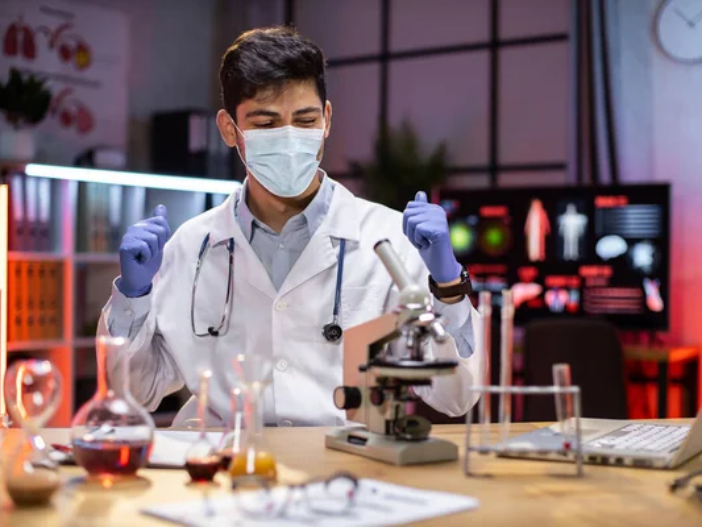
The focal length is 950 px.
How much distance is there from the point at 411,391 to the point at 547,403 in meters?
2.50

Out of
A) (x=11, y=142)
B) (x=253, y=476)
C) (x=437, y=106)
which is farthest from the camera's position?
(x=437, y=106)

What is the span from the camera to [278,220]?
2427 millimetres

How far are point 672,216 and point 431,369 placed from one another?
430 cm

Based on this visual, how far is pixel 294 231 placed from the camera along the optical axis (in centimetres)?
239

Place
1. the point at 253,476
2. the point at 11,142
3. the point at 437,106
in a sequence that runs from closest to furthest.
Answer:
1. the point at 253,476
2. the point at 11,142
3. the point at 437,106

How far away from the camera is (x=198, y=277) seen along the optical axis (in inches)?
92.2

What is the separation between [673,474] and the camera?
1.38m

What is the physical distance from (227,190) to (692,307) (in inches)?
107

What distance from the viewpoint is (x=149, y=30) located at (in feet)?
21.1

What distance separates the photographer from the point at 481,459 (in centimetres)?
140

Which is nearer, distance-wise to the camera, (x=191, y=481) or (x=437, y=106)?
(x=191, y=481)

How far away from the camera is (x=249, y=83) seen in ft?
7.43

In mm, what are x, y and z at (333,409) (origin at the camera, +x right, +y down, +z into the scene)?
(-40, 338, 2198)

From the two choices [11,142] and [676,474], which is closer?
[676,474]

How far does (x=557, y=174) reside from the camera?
5.80 meters

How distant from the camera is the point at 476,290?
5290mm

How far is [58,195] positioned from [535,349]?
8.77ft

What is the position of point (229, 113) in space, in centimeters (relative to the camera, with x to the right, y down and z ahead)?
(-31, -38, 241)

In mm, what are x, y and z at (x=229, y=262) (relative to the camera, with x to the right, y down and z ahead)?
(-297, -2, 2325)

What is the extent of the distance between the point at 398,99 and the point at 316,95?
4224 mm

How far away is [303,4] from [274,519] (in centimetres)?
621
